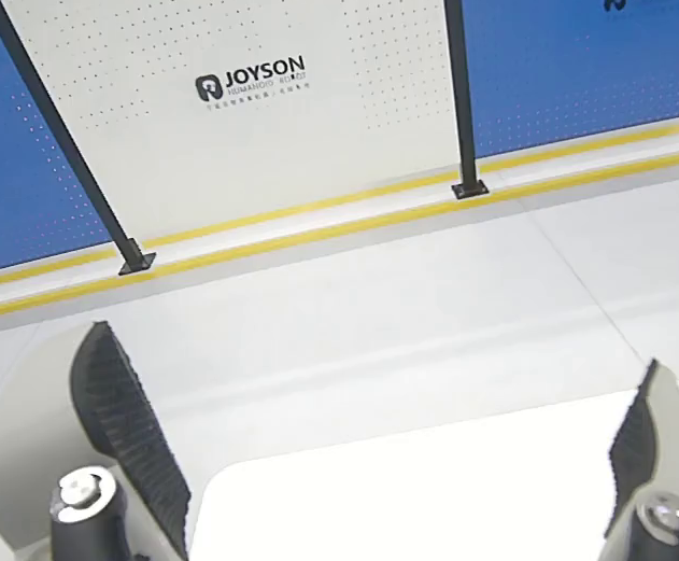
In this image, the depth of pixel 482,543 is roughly thirty-five centimetres.
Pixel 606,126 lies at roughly two hundred four centimetres from the camera.
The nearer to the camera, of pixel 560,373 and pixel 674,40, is pixel 560,373.
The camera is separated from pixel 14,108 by one hundred ninety-seven centimetres.
